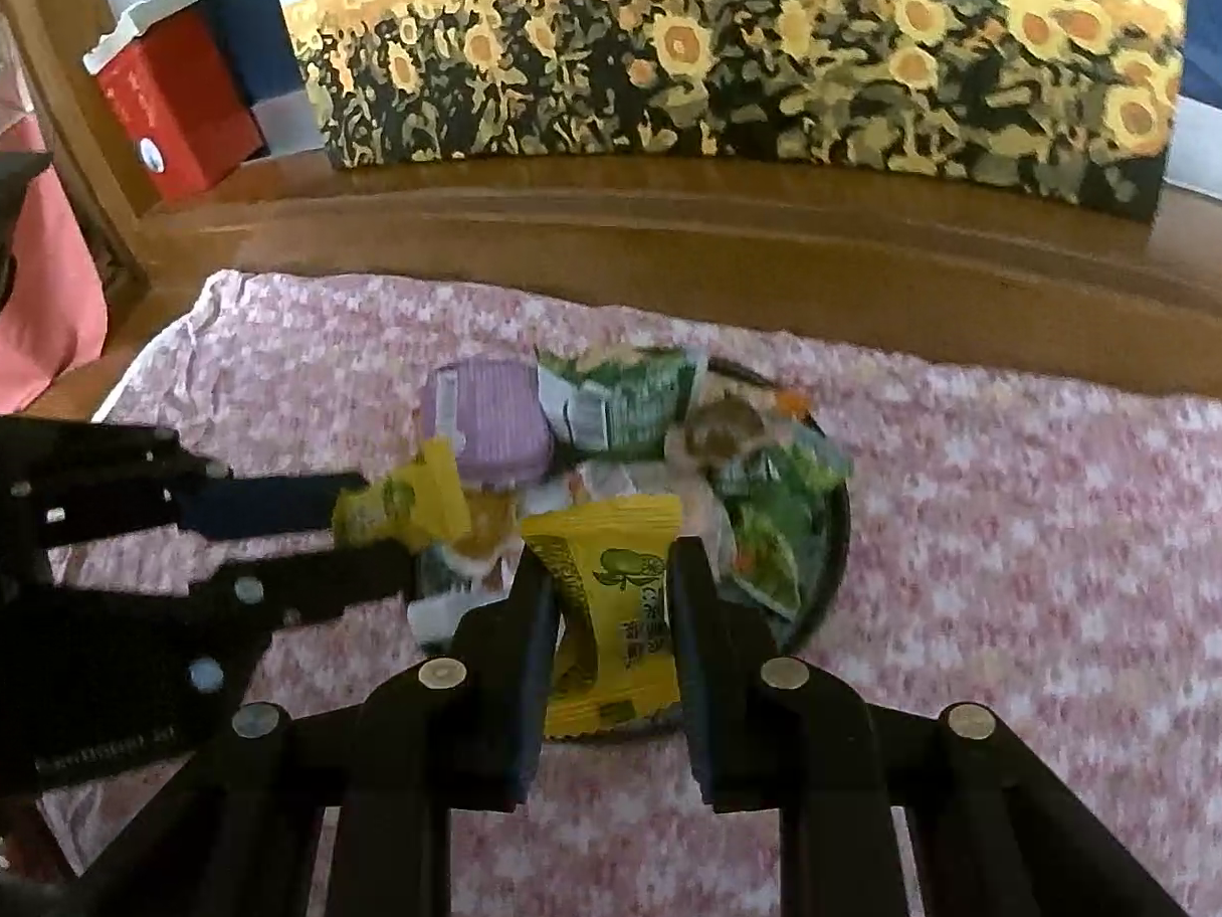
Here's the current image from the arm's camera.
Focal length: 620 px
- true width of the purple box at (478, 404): 4.7 centimeters
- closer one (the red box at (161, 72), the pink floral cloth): the pink floral cloth
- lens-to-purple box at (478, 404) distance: 22.9 centimeters
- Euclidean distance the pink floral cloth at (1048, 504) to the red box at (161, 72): 74.1 centimeters
